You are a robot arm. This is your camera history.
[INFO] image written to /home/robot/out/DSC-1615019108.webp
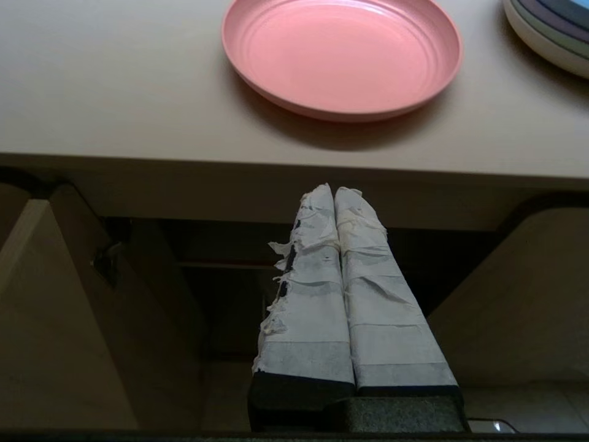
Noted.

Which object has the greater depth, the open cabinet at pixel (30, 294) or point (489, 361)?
point (489, 361)

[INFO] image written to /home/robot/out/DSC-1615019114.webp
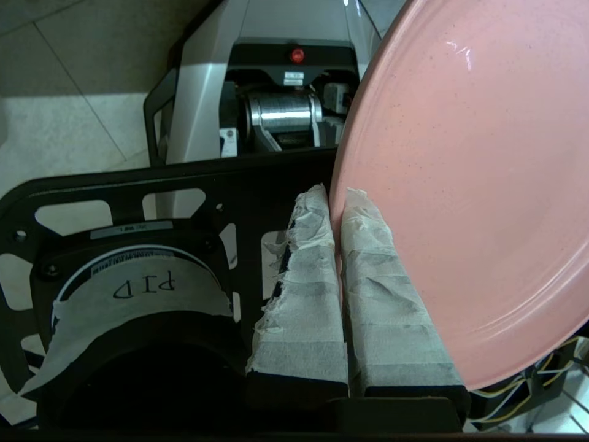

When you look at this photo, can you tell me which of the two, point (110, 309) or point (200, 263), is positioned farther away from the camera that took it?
point (200, 263)

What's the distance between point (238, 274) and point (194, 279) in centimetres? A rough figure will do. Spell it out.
six centimetres

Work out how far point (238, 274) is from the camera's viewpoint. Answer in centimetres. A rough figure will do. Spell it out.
twenty-five centimetres

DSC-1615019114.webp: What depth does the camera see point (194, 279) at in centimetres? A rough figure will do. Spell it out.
nineteen centimetres

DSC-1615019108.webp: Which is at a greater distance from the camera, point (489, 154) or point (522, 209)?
point (522, 209)

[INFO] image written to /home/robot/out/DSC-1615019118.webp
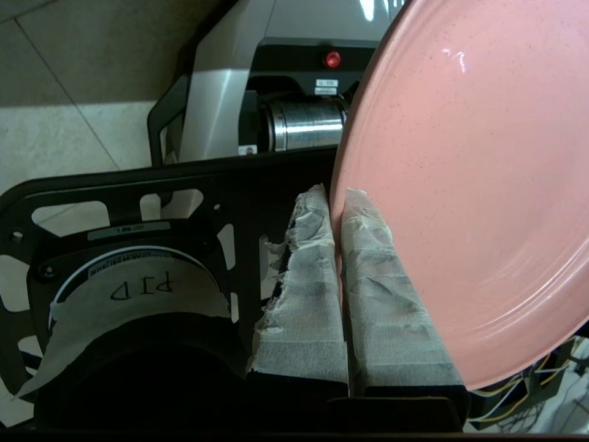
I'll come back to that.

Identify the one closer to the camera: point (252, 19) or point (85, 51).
point (252, 19)

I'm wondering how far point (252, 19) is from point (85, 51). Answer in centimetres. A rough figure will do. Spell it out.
thirty-five centimetres

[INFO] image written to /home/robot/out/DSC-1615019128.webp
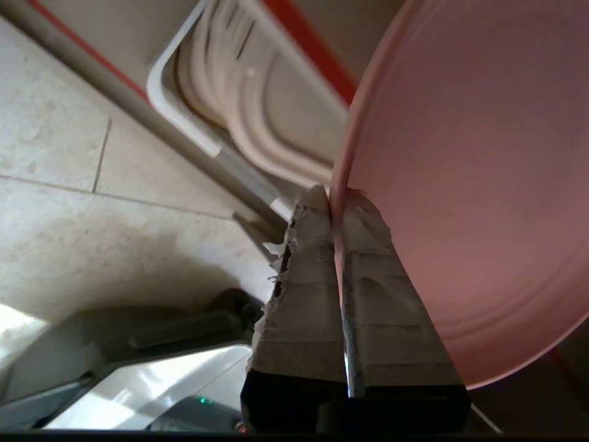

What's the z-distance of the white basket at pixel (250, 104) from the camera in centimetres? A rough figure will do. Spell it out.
twenty-four centimetres

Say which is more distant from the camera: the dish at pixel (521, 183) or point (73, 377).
point (73, 377)

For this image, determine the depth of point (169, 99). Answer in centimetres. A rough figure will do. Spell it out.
thirty-four centimetres

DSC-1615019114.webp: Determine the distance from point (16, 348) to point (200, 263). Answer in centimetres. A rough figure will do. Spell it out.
eleven centimetres

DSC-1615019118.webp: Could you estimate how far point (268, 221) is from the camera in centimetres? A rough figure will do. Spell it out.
twenty-four centimetres

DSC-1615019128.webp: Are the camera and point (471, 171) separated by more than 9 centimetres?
yep

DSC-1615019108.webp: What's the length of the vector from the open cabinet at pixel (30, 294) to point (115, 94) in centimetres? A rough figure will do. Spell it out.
sixteen centimetres

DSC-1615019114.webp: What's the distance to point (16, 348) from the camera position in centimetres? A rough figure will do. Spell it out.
twenty-two centimetres

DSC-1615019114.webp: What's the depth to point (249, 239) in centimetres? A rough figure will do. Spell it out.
twenty-four centimetres

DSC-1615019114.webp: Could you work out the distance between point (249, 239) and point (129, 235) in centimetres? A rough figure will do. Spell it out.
seven centimetres

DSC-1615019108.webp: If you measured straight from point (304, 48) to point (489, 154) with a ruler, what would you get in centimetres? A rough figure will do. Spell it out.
eighteen centimetres

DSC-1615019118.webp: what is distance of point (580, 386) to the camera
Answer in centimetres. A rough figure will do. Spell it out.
two hundred twenty-seven centimetres

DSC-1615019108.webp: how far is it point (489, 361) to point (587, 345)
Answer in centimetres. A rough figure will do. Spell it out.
seventeen centimetres

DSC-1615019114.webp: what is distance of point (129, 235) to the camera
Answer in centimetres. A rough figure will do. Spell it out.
twenty centimetres

